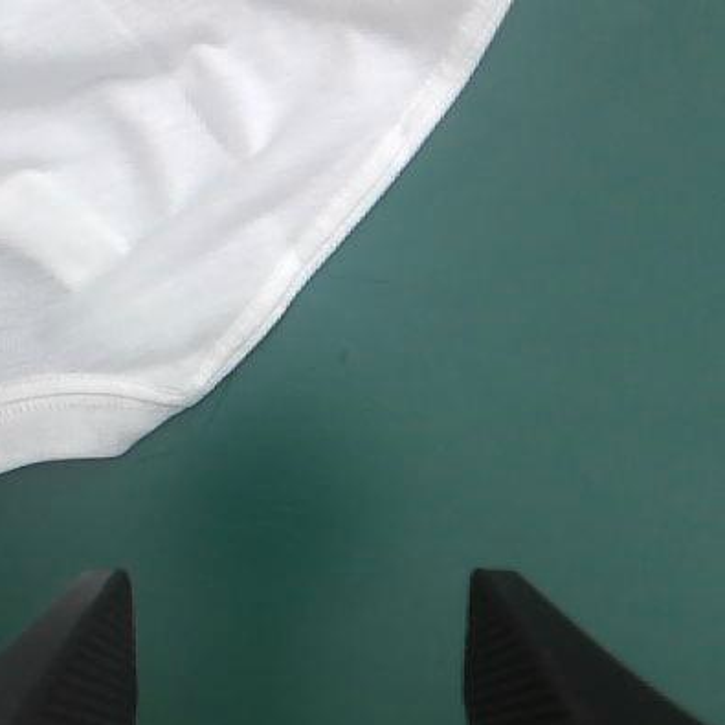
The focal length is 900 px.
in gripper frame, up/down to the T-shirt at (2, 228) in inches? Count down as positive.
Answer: -0.9
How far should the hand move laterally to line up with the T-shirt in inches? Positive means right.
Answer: -3.4
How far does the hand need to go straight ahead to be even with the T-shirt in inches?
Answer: 6.8
